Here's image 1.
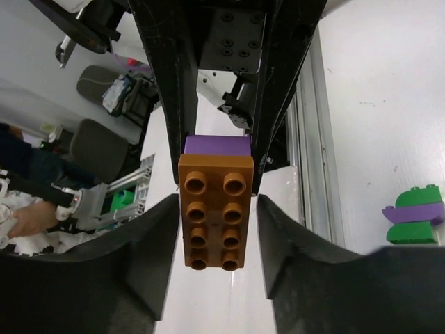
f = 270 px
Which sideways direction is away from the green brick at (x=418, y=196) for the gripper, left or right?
Left

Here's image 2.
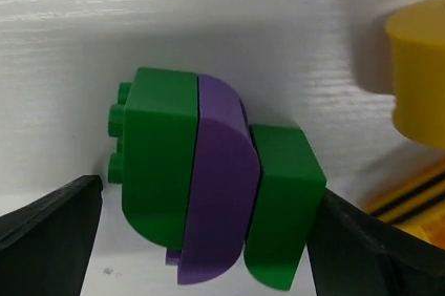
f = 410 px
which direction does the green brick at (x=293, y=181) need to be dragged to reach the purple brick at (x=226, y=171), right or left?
Left

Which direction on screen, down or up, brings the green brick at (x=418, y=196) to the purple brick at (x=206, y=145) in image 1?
Up

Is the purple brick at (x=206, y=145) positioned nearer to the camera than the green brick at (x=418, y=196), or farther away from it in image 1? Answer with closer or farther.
Closer

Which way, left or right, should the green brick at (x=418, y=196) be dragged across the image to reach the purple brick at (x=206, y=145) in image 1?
Left

